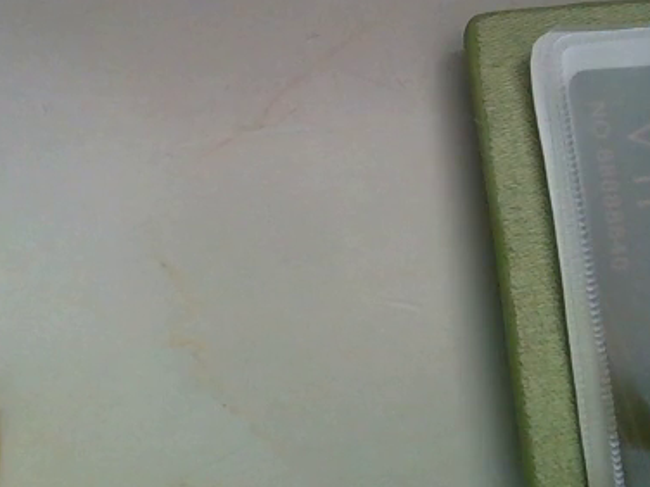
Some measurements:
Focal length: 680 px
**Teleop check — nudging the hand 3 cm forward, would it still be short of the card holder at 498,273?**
No.

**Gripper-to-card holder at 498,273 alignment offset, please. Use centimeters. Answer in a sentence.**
Depth aside, aligning with the card holder at 498,273 needs a move of 2.5 cm to the right and 1.4 cm up.

